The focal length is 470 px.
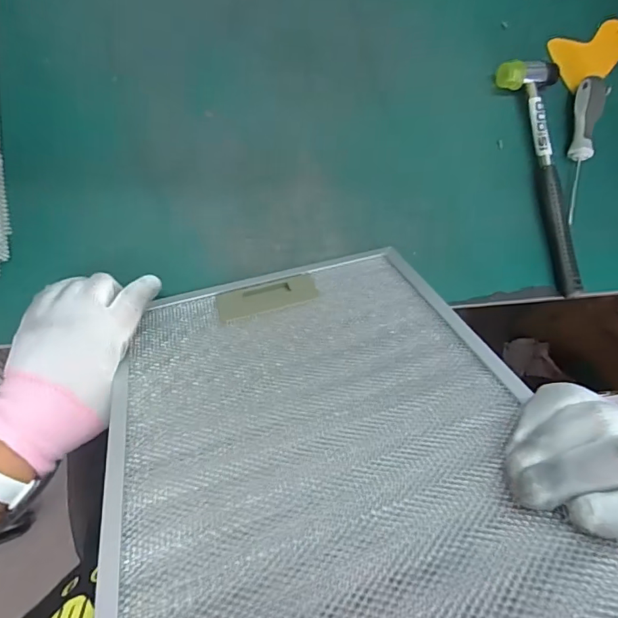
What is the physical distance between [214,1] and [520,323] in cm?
102.6

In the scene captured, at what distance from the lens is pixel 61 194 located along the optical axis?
42.7 cm

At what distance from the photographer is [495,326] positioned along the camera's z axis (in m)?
1.25

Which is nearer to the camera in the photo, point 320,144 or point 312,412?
point 312,412

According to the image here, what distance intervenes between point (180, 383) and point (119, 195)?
20.5 cm

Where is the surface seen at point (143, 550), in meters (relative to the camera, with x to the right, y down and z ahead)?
(-0.086, 0.125, 0.245)

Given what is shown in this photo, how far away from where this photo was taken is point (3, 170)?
0.42 meters

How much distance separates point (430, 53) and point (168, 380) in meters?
0.42

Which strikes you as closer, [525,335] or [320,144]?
[320,144]

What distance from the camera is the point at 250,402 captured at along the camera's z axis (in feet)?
1.05

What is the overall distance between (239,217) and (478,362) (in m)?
0.25

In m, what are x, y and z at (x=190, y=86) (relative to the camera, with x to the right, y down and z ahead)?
(-0.114, -0.214, 0.451)

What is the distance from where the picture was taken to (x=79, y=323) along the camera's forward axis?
1.138ft

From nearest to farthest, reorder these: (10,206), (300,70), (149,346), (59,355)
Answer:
(59,355) → (149,346) → (10,206) → (300,70)

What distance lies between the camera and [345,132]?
466mm

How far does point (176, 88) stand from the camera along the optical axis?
1.476 ft

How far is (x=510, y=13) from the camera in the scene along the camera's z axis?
0.50 meters

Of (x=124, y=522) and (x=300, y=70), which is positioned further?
(x=300, y=70)

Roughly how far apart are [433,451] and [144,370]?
21.4 cm

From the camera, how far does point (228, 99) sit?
0.45m

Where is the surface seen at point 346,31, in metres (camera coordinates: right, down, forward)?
(0.038, -0.281, 0.476)

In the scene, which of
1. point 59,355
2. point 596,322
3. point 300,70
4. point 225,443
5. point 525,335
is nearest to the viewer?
point 225,443
